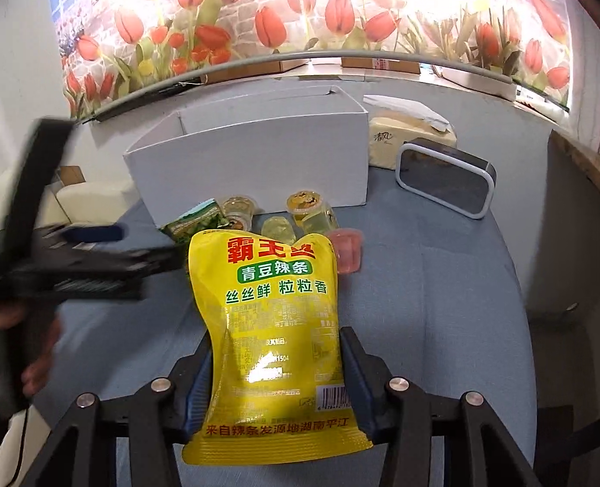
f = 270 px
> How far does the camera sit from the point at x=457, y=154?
roughly 288 mm
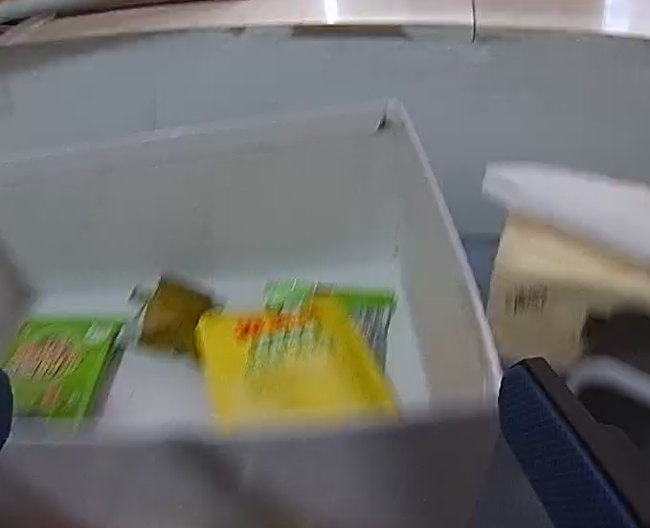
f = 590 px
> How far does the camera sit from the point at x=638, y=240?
roughly 248 mm
